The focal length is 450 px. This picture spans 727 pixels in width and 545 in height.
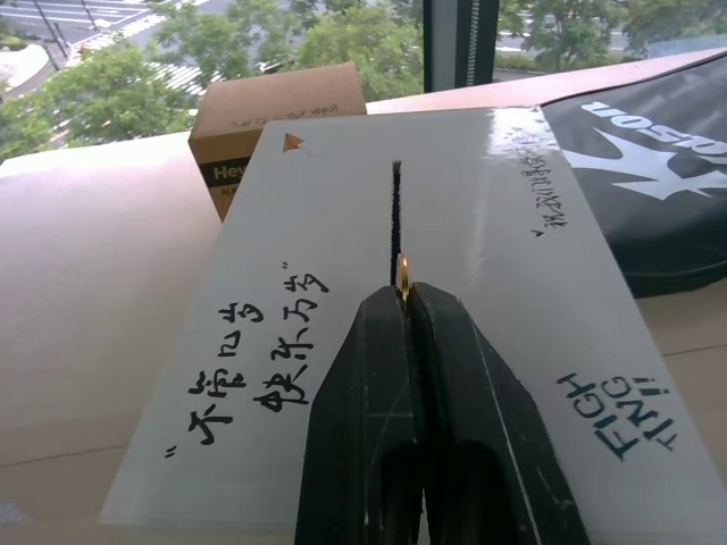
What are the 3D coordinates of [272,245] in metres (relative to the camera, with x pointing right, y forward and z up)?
(-0.028, 0.137, 0.009)

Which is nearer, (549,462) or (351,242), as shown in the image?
(549,462)

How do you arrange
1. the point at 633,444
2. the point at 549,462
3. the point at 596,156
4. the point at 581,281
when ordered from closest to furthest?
1. the point at 549,462
2. the point at 633,444
3. the point at 581,281
4. the point at 596,156

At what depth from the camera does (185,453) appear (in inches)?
3.58

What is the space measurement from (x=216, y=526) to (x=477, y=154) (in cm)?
13.7

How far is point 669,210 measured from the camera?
0.253 m

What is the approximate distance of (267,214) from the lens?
15.0 cm

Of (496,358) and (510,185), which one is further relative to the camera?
(510,185)

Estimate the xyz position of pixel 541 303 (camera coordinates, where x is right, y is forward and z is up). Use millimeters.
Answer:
(45, 113, -7)

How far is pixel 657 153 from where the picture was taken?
28.8 centimetres

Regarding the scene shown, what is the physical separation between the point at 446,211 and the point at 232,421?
87mm

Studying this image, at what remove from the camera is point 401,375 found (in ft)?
0.214

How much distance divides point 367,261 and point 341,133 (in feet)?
0.242

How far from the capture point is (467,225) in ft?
0.446

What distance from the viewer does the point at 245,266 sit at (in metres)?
0.131

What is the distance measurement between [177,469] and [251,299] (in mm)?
46

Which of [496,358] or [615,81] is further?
[615,81]

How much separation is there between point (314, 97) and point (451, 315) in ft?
0.746

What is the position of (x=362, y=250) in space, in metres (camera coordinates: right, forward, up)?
(0.000, 0.131, 0.007)

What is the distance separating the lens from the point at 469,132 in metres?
0.171

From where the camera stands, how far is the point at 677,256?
9.29 inches

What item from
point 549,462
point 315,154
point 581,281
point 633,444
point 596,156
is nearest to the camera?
point 549,462

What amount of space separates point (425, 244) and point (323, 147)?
0.222ft
